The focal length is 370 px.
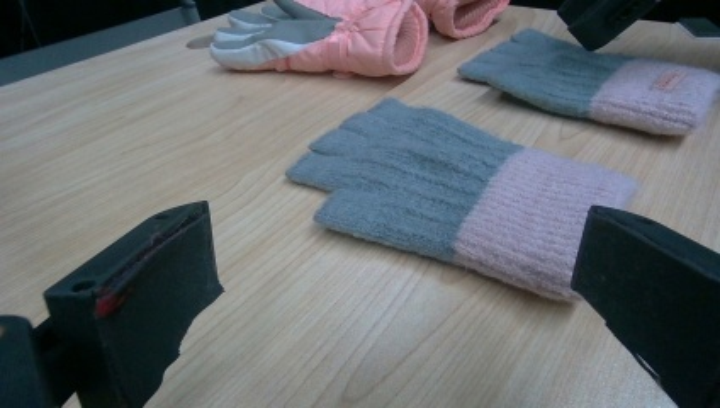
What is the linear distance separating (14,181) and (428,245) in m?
0.266

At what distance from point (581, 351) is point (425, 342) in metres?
0.052

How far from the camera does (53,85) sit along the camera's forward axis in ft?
1.185

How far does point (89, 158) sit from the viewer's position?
0.248 m

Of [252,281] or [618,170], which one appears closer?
[252,281]

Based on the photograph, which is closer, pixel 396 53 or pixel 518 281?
pixel 518 281

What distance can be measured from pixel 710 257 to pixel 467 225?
9.1 centimetres

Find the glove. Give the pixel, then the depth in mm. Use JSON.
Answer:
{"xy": [442, 182], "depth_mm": 176}

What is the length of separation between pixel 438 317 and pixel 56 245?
0.191 metres

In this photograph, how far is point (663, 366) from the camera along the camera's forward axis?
2.62 inches

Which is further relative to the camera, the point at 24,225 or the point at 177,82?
the point at 177,82

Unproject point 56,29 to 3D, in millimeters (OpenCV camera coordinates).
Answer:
(-878, -505, 1060)

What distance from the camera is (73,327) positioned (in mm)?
58

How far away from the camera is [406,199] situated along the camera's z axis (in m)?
0.172

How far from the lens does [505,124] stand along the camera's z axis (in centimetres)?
23.3

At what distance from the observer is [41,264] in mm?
177

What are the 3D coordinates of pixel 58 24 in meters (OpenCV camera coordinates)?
(-0.869, -0.518, 1.055)

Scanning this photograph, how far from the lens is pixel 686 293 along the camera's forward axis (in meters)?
0.061
